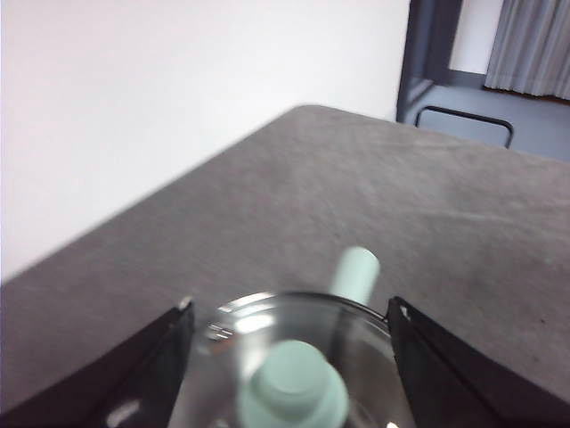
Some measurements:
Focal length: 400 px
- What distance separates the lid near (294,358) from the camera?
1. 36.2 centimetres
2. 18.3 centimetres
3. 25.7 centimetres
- 2
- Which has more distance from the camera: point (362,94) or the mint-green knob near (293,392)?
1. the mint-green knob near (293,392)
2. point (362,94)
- 2
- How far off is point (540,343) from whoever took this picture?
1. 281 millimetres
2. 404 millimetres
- 2
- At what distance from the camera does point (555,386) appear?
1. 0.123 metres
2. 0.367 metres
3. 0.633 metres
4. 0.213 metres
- 2
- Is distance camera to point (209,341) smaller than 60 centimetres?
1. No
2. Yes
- 2
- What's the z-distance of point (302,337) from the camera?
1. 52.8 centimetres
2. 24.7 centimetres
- 2
